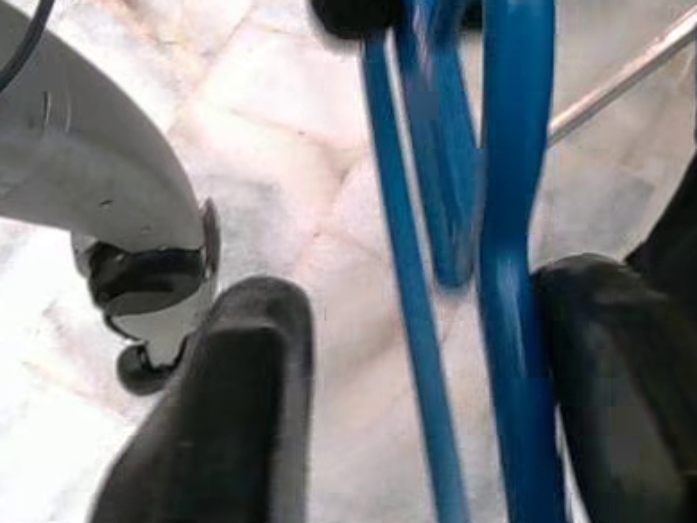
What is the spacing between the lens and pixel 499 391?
0.299 ft

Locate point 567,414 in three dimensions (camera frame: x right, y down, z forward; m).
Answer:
(0.027, 0.019, 0.086)

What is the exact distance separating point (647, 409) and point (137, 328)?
1.463 ft

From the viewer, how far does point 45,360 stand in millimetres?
836

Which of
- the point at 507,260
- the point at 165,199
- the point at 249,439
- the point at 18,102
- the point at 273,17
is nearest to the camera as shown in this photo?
the point at 249,439

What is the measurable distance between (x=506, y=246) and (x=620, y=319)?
1.8 cm

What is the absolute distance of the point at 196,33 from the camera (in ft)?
3.273

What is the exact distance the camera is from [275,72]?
0.962 m

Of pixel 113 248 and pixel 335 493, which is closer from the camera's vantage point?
pixel 113 248

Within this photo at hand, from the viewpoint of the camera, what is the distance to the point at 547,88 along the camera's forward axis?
86 millimetres

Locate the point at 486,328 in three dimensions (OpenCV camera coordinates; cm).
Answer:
(1.8, 0.9, 9.2)

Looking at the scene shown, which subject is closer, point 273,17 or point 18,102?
point 18,102

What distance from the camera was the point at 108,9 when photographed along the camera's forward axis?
1.026 m

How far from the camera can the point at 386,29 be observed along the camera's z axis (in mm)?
144

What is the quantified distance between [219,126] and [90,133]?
0.613m

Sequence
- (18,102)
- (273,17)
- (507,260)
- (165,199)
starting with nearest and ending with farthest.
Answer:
(507,260) → (18,102) → (165,199) → (273,17)

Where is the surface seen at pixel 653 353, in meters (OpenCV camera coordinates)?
(0.030, 0.009, 0.069)

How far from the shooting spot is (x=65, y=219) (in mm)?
363

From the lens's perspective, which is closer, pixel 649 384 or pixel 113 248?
pixel 649 384

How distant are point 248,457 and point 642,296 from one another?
48mm

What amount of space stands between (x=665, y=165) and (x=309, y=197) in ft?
1.459

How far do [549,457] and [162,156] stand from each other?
33.4 cm

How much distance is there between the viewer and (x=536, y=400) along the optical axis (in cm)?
8.7
